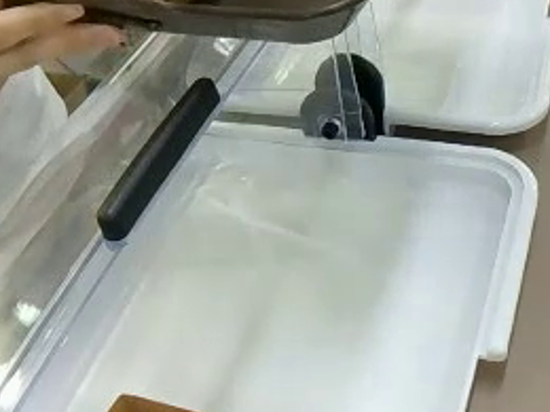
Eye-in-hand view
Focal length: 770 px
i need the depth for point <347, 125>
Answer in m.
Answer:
Roughly 0.560m.
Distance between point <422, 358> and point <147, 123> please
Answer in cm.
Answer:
I'd say 22.2cm.
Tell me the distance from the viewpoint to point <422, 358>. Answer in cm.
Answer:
About 45.0cm.
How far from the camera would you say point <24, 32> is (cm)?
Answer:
About 37.4cm.
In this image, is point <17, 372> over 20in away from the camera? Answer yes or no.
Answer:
no
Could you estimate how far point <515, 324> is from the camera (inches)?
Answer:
I'd estimate 18.1in.
